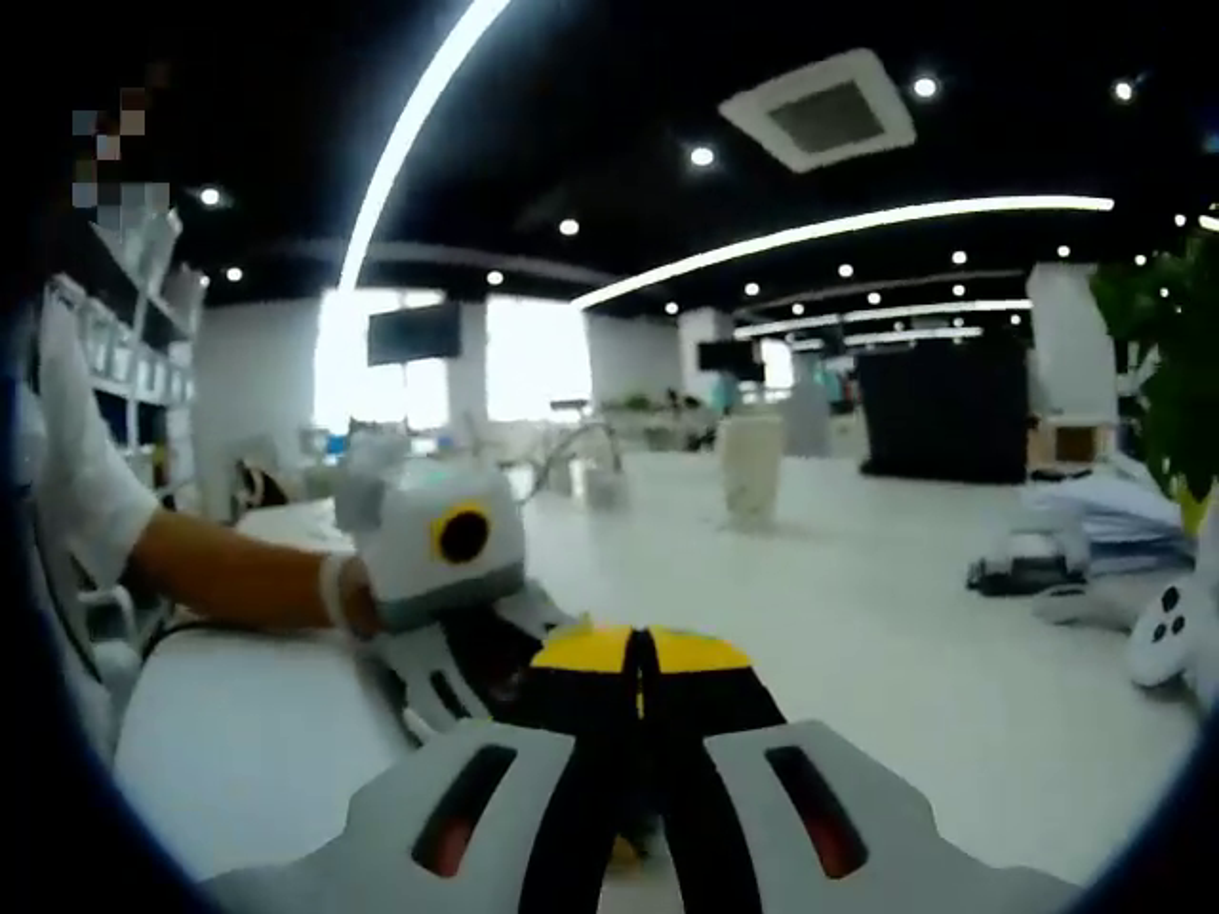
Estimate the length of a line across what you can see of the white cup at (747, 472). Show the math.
Physical span ≈ 6.1 cm
Edges: (722, 472), (778, 472)
Span in pixels = 778 - 722 = 56 px
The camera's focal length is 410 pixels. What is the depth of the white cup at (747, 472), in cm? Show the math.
Depth = focal length · physical span / span in pixels = 410 · 6.1 / 56 = 44.7 cm
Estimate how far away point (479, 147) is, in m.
2.283
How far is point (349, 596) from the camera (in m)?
0.174
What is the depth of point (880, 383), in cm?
58.3
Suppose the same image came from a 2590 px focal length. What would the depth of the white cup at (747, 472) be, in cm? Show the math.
Depth = focal length · physical span / span in pixels = 2590 · 6.1 / 56 = 282.1 cm
